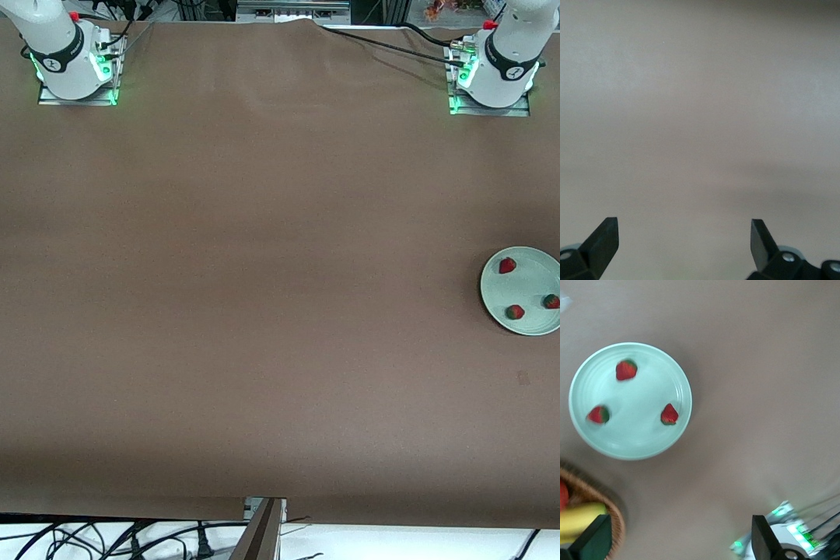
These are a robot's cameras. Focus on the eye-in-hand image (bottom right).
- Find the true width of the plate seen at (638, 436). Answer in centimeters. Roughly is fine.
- around 20 cm
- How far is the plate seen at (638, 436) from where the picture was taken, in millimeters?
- around 437 mm
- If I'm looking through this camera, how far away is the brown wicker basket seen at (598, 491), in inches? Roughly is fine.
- around 17 in
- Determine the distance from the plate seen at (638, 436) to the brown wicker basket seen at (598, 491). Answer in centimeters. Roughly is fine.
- around 12 cm
